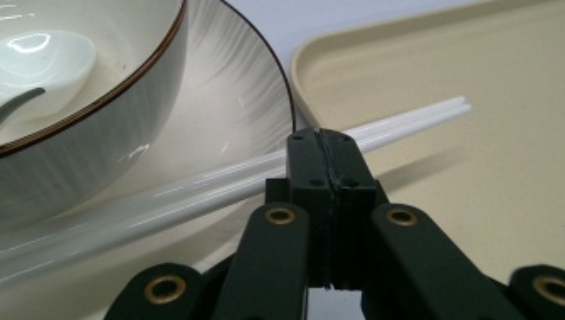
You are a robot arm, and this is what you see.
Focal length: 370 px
Is the gap between the camera and the spot at [362, 170] smaller than 3.5 cm?

No.

The spot at [49, 275] — depth (cm)?

11.3 cm.

how far the spot at [219, 117] from the spot at [488, 22]
I need it in cm.

20.3 cm.

Which one is more in the foreground, the spot at [488, 22] or the spot at [199, 118]?

The spot at [199, 118].

Depth to the spot at [545, 85], please. I need it in cm.

22.1 cm.

